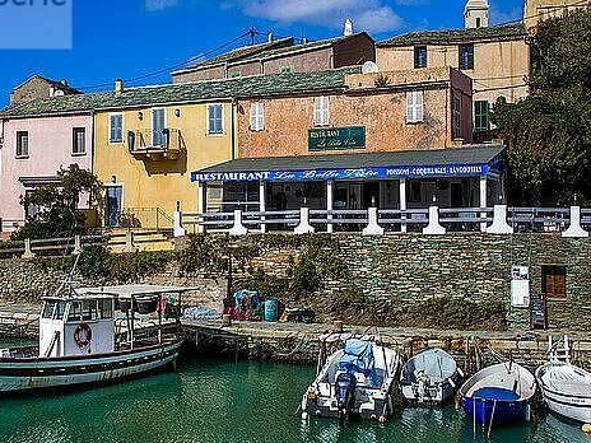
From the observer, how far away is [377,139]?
3393 centimetres

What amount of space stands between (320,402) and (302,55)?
1077 inches

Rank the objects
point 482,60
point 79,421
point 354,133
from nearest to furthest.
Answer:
point 79,421 → point 354,133 → point 482,60

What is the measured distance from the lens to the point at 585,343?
2290 cm

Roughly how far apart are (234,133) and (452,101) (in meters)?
9.30

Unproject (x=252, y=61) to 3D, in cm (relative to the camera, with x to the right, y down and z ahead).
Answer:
(-233, -872, 4583)

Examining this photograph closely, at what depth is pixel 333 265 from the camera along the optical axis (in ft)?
93.7

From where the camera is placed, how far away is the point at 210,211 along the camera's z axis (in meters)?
35.2

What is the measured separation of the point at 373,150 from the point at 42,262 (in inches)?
560

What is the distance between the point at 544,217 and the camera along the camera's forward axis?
1104 inches

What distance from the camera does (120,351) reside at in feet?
77.9

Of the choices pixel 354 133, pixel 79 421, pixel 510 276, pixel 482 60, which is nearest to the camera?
pixel 79 421

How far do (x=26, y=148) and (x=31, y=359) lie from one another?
2057 centimetres

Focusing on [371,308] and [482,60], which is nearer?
[371,308]

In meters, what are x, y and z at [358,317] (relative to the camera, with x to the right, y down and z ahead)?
(2.06, 3.15, 27.73)

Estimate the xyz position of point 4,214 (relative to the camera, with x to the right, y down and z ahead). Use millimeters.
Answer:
(-14269, -341, 40813)

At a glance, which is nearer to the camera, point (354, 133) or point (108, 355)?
point (108, 355)

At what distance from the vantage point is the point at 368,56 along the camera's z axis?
158 feet

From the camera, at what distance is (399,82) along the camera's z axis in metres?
33.6

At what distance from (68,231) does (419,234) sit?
1638 cm

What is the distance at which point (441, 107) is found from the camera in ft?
108

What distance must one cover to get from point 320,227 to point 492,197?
732 centimetres

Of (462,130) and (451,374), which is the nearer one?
(451,374)
